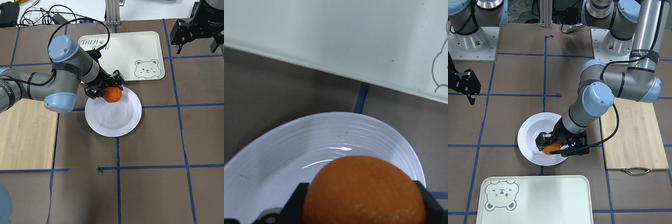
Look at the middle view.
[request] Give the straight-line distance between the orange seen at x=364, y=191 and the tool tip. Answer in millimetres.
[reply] 30 millimetres.
